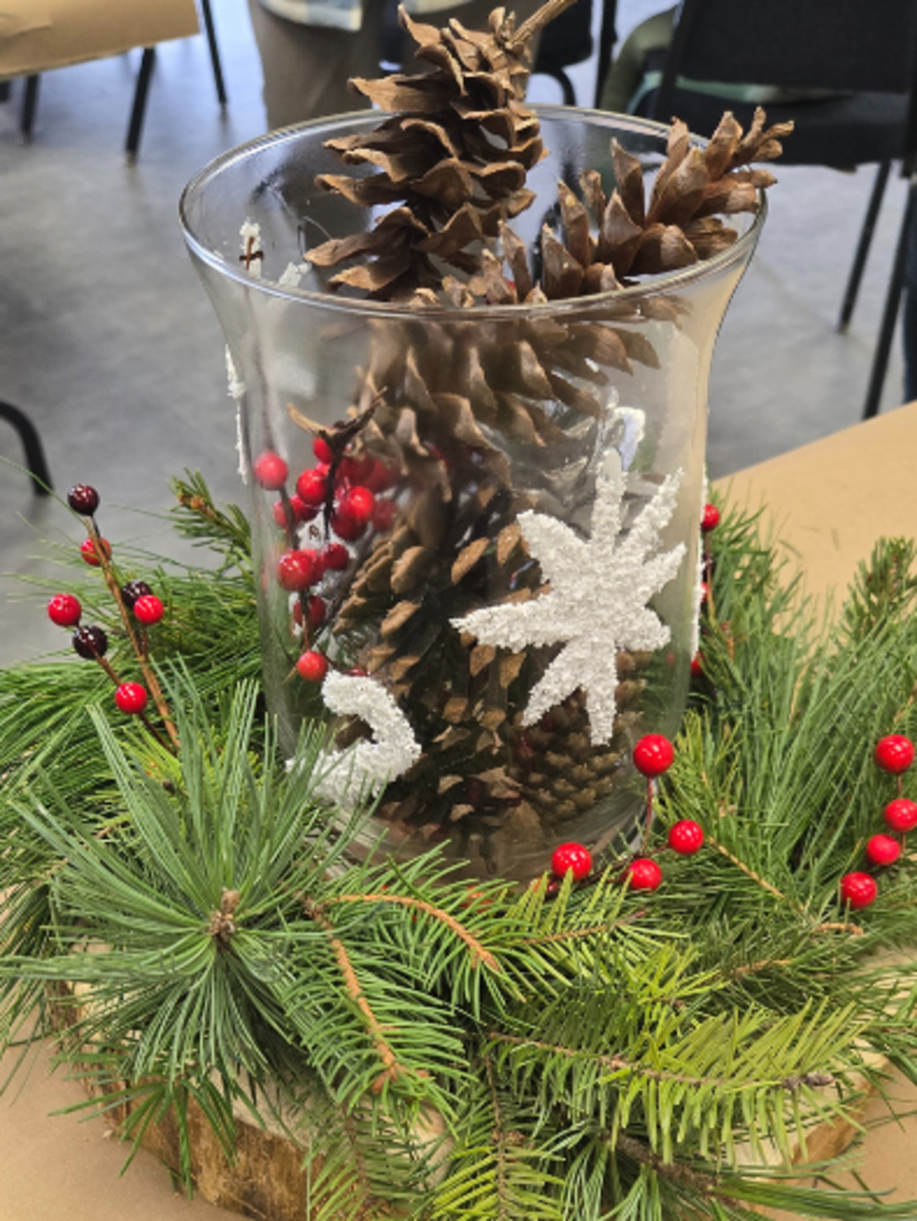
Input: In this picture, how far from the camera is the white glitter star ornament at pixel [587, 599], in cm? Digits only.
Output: 49.1
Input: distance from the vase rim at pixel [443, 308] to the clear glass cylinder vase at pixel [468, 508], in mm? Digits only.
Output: 58
